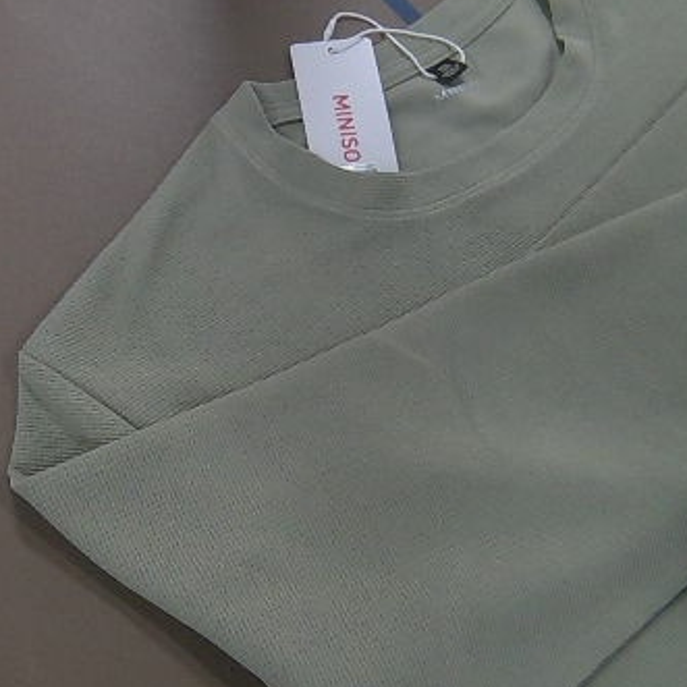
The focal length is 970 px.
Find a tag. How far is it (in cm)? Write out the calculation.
Location: (343, 98)
Endpoints: (304, 116), (384, 100)
Size in the image = √((384 - 304)² + (116 - 100)²) = 82 px
Real size ≈ 3.9 cm
Distance = focal length × real size / size in the image = 970 × 3.9 / 82 = 46.1 cm
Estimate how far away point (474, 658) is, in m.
0.370
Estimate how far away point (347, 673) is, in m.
0.366
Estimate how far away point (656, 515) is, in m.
0.393
